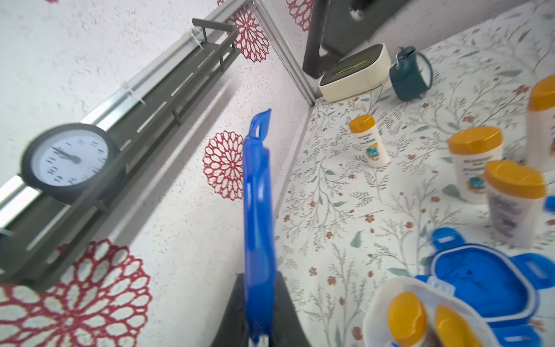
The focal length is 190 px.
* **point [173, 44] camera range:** 402 mm
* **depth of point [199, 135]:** 441 mm
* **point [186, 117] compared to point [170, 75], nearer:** point [186, 117]
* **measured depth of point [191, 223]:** 384 mm
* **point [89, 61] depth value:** 322 mm
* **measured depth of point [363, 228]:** 360 mm
